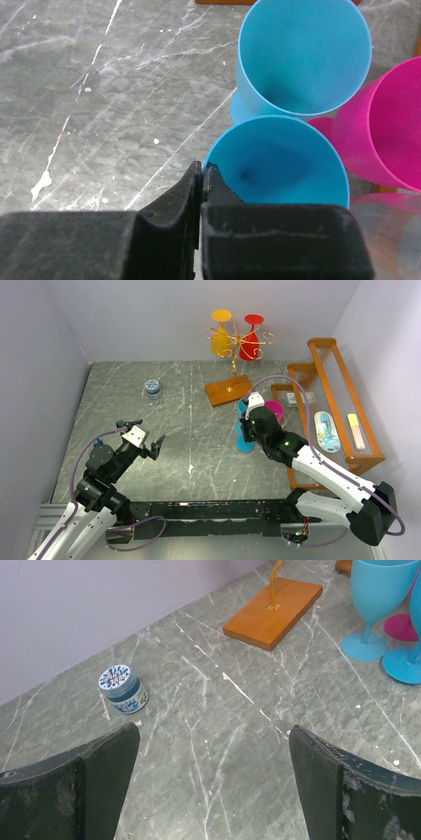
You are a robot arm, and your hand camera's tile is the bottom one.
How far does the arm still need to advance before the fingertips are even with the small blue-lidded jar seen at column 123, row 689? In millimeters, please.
206 mm
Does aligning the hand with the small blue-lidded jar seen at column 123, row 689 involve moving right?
No
